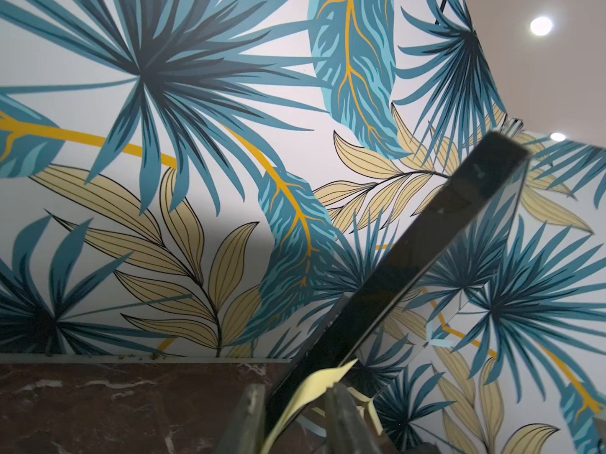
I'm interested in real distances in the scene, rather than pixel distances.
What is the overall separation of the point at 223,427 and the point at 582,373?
2.656ft

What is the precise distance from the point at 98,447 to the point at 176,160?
42.3cm

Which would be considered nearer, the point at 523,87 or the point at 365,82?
the point at 365,82

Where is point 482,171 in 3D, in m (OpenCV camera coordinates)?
(0.062, -0.018, 0.100)

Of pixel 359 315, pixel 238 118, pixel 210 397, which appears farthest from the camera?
pixel 210 397

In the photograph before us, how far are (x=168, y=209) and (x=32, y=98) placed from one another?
21.0cm

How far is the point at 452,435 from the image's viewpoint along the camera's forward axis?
0.78 metres

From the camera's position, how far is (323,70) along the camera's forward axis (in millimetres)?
525

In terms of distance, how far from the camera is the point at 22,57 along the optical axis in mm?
317

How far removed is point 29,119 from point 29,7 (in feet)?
0.37

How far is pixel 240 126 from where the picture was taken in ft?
1.60

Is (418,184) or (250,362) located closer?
(250,362)

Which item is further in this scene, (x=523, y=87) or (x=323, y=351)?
(x=523, y=87)

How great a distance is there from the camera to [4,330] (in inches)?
16.76

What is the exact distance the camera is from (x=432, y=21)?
0.61 m

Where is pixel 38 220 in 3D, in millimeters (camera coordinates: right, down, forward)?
(-379, -8, 389)

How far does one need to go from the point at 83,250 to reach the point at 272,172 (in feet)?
1.13

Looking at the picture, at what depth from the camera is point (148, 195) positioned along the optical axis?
1.491ft

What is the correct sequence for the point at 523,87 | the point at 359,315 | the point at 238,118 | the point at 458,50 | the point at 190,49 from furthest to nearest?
the point at 523,87, the point at 458,50, the point at 238,118, the point at 190,49, the point at 359,315

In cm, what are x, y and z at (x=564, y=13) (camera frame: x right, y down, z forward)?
(48.5, -37.3, 55.0)

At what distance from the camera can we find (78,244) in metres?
0.43

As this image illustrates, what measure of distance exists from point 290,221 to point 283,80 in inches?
10.68

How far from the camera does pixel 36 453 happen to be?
35.2 cm
